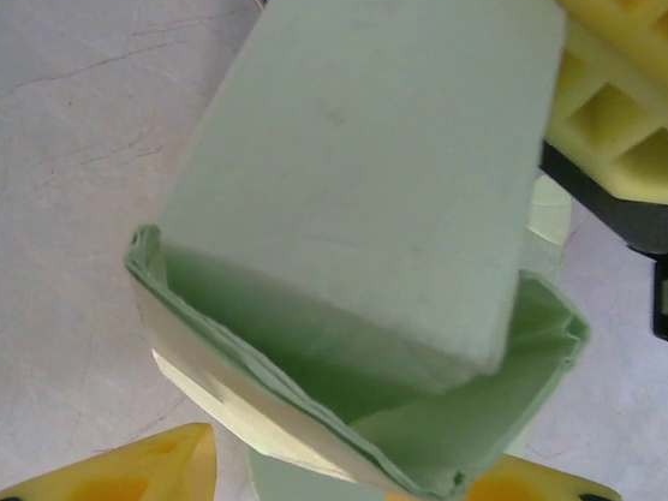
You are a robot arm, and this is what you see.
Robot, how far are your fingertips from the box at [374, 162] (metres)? approximately 0.063 m
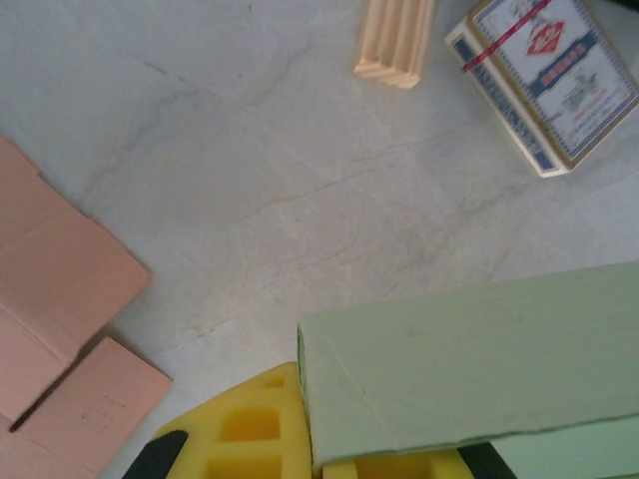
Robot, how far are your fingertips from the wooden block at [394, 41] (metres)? approximately 0.149 m
